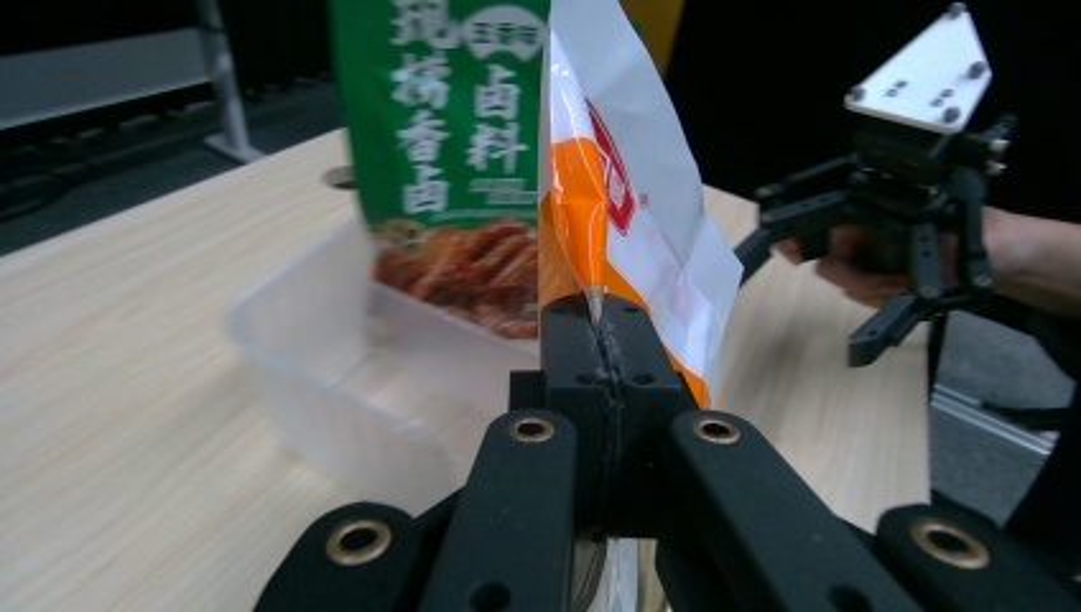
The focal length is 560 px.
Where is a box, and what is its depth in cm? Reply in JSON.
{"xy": [381, 376], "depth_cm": 34.6}
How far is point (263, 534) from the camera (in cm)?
26.4
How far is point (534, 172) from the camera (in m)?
0.297
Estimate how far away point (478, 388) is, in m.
0.330
